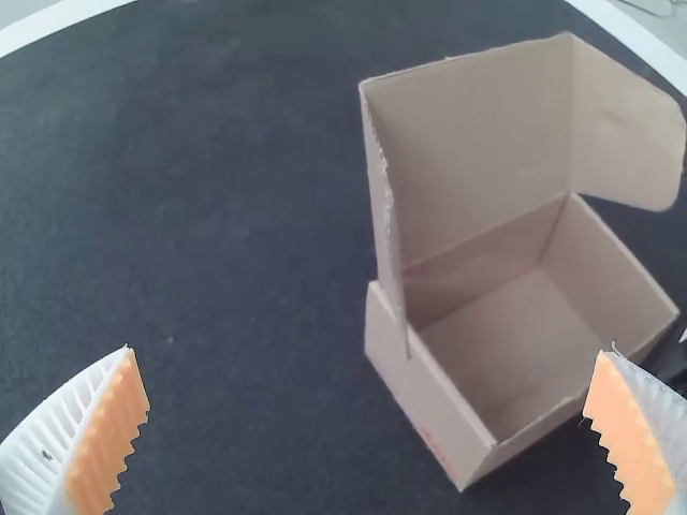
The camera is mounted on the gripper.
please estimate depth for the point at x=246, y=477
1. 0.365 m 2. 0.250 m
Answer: 1. 0.365 m
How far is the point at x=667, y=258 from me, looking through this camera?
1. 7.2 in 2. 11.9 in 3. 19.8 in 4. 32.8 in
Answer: 3. 19.8 in
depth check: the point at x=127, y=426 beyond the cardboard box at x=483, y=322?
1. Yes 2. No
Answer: 2. No
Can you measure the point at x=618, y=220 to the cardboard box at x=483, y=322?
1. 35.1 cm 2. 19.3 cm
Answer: 2. 19.3 cm
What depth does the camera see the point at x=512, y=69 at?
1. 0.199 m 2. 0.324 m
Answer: 2. 0.324 m
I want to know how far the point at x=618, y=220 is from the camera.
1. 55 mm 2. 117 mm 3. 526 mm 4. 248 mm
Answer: 3. 526 mm
